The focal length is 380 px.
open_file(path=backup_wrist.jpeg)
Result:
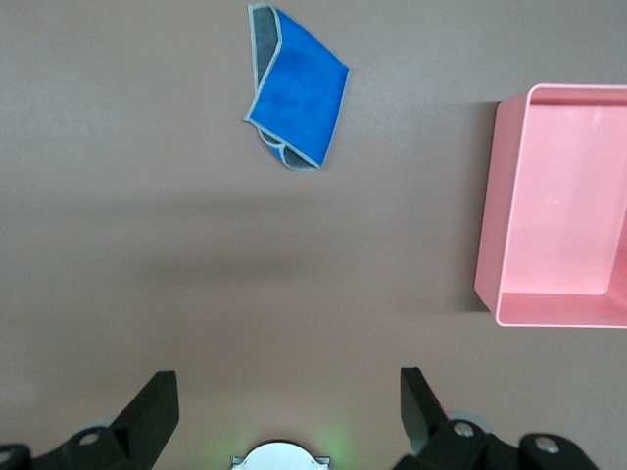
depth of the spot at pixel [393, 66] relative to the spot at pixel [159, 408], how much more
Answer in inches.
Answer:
about 16.1 inches
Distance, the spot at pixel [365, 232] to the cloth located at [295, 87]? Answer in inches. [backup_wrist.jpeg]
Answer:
about 9.5 inches
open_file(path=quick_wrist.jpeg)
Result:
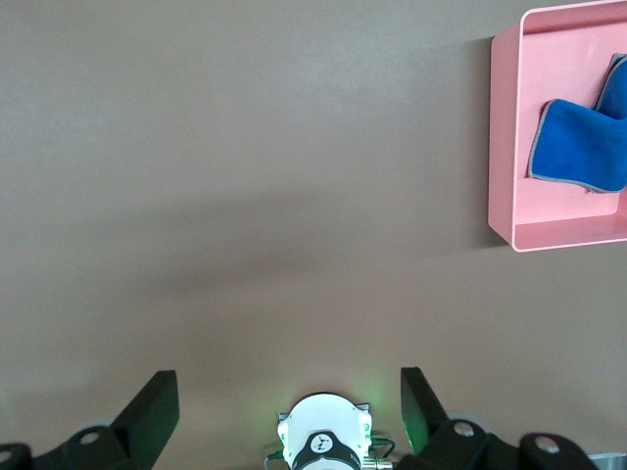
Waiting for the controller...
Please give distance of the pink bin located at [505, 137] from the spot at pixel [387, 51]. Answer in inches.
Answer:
about 8.5 inches
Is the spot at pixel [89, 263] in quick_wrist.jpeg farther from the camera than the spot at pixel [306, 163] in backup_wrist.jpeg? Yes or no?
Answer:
yes
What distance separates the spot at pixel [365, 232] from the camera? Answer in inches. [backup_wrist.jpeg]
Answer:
about 23.7 inches
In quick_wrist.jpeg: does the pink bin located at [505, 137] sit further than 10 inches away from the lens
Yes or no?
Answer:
yes
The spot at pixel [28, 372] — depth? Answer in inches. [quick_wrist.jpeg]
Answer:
about 28.8 inches
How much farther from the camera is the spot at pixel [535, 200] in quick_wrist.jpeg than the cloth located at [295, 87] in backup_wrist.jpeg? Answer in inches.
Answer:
3.6 inches
